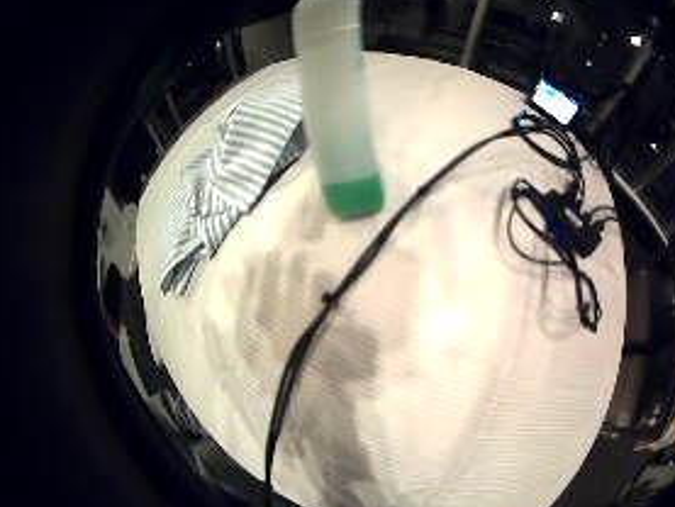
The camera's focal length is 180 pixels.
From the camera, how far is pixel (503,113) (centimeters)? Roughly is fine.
19 centimeters
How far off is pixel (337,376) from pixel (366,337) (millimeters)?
44 millimeters
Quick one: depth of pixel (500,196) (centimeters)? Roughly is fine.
15 centimeters
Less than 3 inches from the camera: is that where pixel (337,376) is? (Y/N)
N
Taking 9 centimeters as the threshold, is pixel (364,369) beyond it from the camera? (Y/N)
Y
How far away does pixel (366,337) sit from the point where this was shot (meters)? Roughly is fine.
0.15 meters
